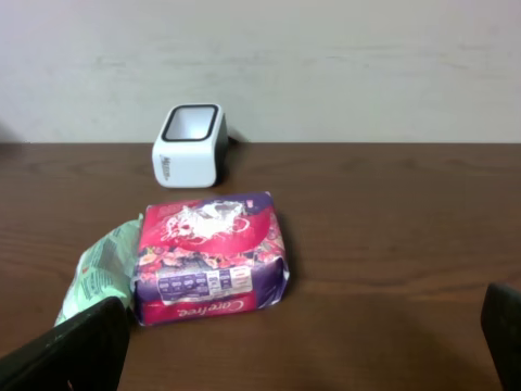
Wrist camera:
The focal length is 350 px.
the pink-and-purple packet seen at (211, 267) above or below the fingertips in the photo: above
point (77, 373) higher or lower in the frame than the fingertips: lower
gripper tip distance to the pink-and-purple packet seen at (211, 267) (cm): 20.0
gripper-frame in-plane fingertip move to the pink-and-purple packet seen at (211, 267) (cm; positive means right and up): [-6.9, -9.9]
